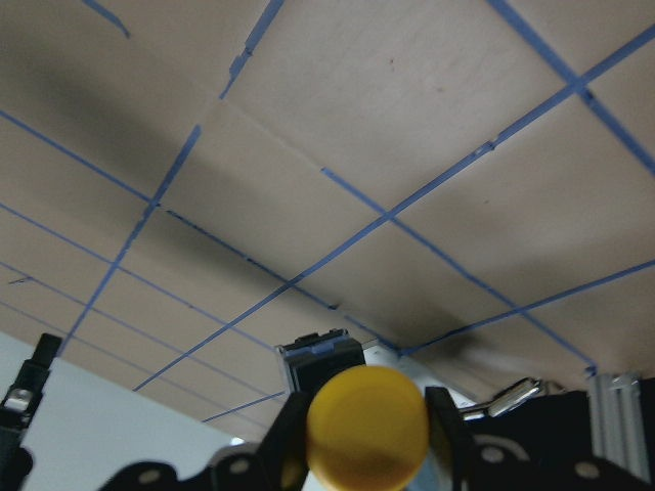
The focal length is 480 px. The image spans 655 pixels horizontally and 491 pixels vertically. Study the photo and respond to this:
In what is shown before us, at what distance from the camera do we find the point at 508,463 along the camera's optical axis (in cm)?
10.8

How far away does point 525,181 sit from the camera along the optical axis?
0.50 metres

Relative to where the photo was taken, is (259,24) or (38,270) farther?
(38,270)

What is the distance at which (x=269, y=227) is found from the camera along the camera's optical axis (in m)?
0.66

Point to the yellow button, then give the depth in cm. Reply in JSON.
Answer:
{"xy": [366, 429], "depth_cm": 13.8}

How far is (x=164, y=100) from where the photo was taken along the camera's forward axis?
526mm

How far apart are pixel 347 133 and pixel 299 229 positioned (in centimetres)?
18.4

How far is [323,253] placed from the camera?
2.219 feet

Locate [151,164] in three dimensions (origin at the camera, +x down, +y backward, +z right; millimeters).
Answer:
(-105, -615, -229)

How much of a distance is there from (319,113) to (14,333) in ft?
4.04

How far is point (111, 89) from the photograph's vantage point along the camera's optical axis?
0.53 meters

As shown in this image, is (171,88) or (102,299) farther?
(102,299)

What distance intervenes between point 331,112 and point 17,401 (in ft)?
1.27

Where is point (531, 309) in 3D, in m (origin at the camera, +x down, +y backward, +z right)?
(0.090, -0.667, 0.283)

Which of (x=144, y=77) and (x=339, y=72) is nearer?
(x=339, y=72)

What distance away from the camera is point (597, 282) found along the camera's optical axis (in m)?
0.59

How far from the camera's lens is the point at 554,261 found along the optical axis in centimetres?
58.0

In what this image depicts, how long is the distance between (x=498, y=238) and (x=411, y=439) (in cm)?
47.3
